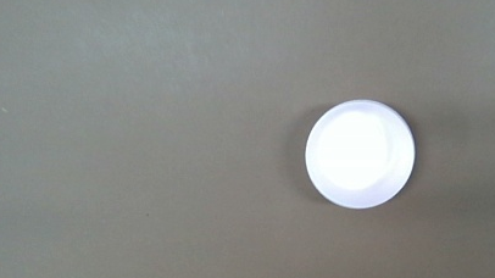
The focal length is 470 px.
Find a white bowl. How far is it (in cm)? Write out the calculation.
Position in the image: (361, 154)
Opposite edges: (305, 154), (416, 154)
Apparent size = 416 - 305 = 111 px
Physical size ≈ 12.8 cm
Distance = focal length × physical size / apparent size = 470 × 12.8 / 111 = 54.2 cm
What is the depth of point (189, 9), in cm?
53.0
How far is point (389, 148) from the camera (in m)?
0.556
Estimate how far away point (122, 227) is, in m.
0.586
